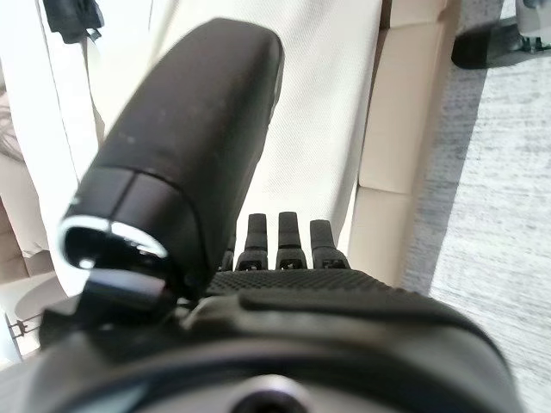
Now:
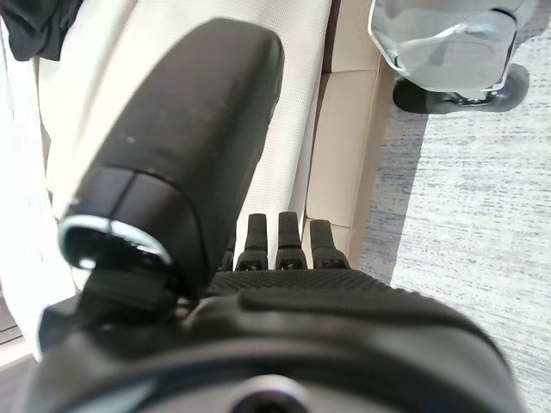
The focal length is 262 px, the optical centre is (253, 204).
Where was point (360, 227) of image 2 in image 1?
[416, 195]
